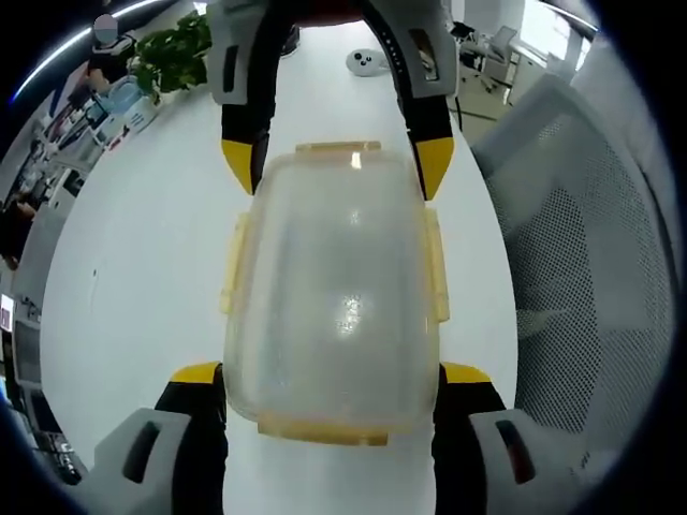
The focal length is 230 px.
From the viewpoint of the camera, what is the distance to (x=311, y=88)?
0.328 meters

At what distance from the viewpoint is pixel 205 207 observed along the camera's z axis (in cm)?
23.2

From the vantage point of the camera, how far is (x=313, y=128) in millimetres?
270

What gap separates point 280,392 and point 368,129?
0.297 m

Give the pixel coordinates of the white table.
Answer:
[129, 279]

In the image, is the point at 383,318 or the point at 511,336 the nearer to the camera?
the point at 383,318

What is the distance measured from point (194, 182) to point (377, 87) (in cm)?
34.0

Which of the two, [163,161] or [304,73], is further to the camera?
[304,73]

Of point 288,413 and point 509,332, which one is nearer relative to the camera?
point 288,413

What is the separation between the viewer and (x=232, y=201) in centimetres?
23.1

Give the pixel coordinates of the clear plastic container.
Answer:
[333,290]

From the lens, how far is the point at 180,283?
19.7 centimetres

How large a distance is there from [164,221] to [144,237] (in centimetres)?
4.5

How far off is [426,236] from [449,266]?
0.068 m

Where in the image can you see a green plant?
[177,48]

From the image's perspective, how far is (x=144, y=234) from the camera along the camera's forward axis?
0.760 ft

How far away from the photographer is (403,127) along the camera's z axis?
0.262m

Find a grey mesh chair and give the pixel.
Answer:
(585, 268)

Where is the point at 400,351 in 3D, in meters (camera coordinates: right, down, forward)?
(0.032, 0.048, 0.110)

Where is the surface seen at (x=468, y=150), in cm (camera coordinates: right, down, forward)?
(17.2, -14.5, 24.1)

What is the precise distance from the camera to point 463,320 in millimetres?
164
